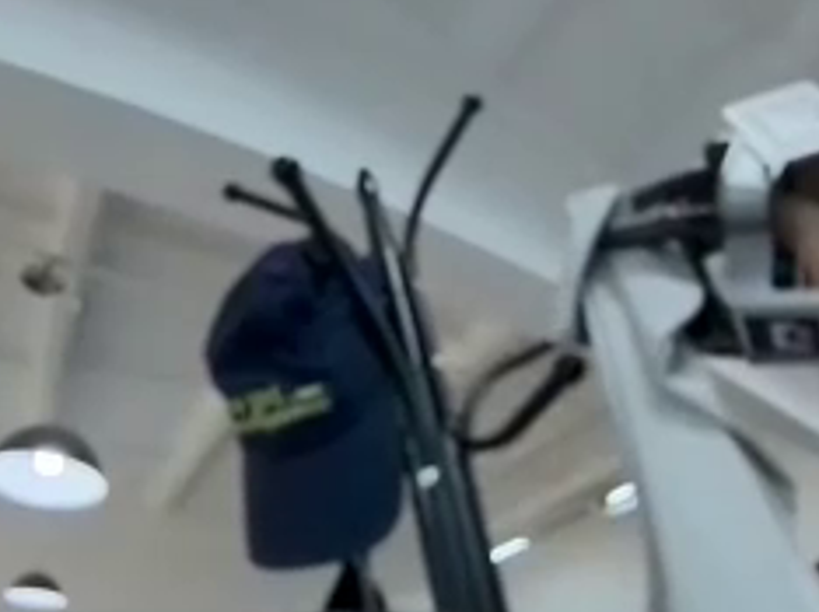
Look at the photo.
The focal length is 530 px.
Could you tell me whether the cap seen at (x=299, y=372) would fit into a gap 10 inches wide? yes
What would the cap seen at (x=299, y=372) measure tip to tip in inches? ~8.9 inches
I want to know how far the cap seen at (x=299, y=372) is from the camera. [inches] ~13.9 inches
